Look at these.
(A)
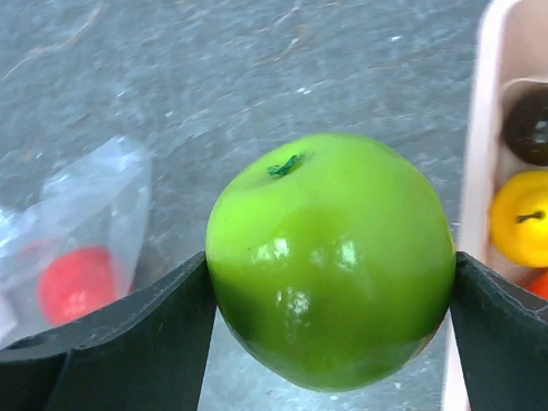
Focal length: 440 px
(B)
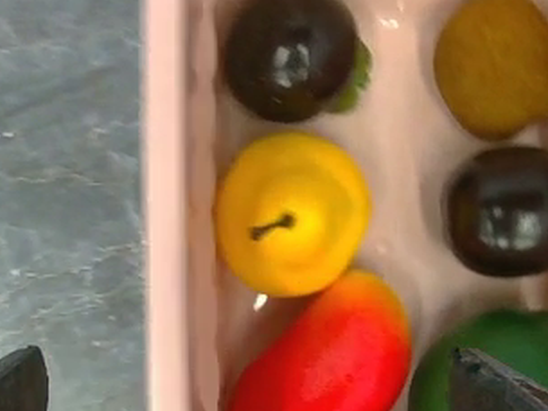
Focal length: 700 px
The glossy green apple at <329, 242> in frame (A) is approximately 7.2 cm in width.
